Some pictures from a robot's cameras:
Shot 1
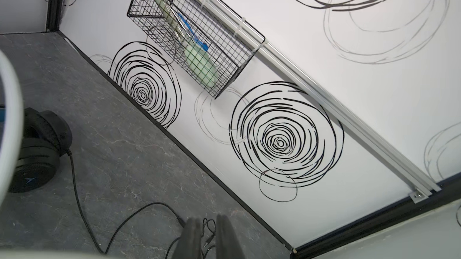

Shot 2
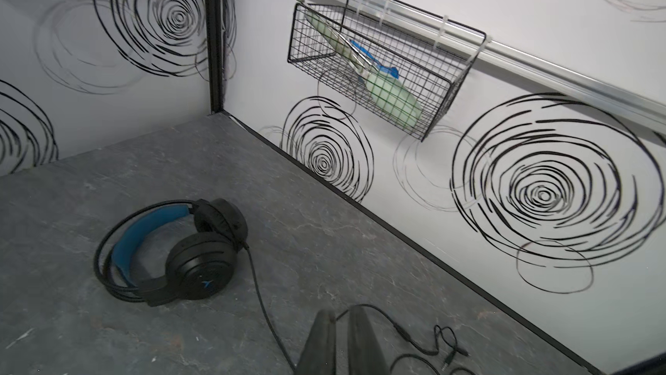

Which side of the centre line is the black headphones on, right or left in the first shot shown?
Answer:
left
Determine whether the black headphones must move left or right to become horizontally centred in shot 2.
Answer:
right
